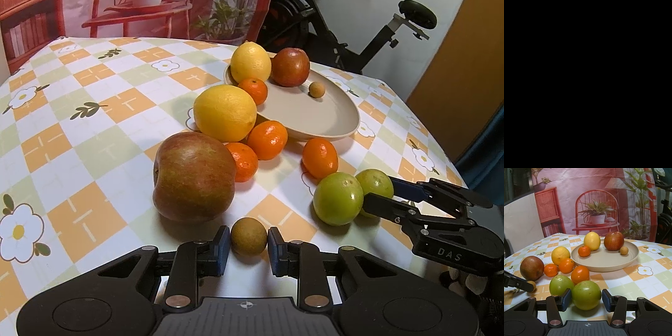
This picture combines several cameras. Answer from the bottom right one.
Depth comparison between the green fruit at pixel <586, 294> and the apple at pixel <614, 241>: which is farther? apple
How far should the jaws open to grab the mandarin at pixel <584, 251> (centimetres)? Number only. 3.8
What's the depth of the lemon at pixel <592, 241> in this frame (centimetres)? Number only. 32.7
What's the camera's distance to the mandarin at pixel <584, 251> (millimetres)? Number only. 311
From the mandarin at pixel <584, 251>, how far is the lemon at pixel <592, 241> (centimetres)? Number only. 4.6
